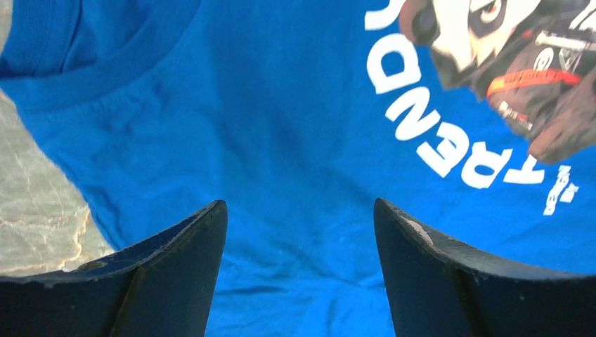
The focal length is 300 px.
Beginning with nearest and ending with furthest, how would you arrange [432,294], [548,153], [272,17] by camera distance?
[432,294] → [272,17] → [548,153]

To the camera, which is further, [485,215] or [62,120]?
[485,215]

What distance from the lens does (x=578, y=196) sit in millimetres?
216

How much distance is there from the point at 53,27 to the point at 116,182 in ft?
0.28

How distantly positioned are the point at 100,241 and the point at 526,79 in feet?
0.94

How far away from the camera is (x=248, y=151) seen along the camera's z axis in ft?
0.59

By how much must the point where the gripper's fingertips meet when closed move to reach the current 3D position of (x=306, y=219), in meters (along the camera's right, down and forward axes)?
(0.005, 0.015, 0.055)

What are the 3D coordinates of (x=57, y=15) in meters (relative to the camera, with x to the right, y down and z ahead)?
(-0.117, -0.073, 0.143)

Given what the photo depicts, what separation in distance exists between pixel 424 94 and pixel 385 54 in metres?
0.03

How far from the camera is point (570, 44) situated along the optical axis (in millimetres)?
170

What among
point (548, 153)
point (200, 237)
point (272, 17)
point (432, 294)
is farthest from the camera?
point (548, 153)

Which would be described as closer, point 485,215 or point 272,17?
point 272,17

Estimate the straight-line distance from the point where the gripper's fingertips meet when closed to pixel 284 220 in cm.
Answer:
5.7

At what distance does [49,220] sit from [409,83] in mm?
238

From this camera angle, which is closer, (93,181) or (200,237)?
(200,237)

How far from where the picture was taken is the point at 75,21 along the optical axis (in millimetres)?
144

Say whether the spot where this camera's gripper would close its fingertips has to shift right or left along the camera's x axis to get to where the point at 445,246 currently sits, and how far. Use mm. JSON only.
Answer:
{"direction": "right", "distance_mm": 44}

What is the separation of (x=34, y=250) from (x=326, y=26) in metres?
0.23

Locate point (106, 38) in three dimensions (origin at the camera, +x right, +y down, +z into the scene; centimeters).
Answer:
(-9.7, -6.5, 14.8)

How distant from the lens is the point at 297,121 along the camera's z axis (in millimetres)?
176

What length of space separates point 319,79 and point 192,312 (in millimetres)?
126

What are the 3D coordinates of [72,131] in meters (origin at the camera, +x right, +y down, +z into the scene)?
(-0.123, -0.020, 0.160)

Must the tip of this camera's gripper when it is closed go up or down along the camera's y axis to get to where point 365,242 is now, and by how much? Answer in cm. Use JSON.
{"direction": "down", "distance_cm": 3.4}

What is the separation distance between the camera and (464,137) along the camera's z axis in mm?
189

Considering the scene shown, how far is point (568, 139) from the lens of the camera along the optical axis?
0.20 metres

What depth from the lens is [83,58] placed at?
151 mm

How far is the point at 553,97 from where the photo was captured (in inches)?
7.17
